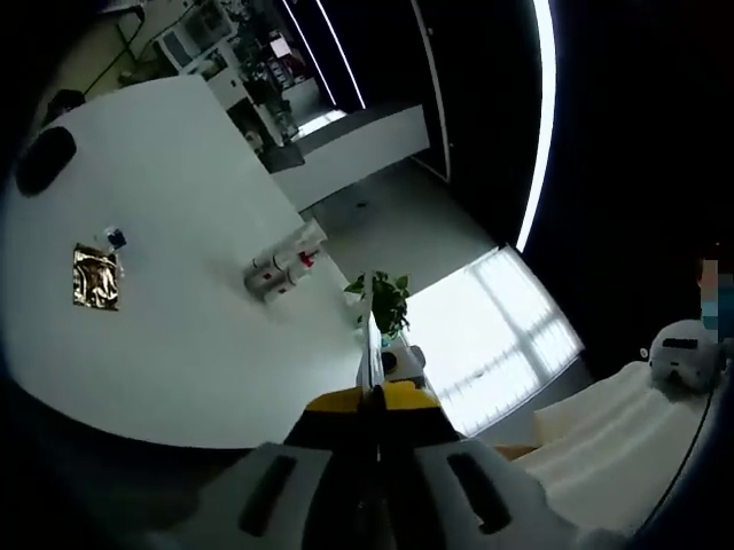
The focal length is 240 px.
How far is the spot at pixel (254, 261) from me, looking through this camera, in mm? 453 mm
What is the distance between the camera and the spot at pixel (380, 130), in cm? 268.1 cm
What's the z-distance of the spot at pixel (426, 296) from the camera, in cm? 287.0 cm
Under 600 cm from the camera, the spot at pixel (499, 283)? yes
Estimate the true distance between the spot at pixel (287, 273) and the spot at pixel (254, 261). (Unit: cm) 7.6 cm
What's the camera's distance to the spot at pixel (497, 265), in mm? 2798 mm
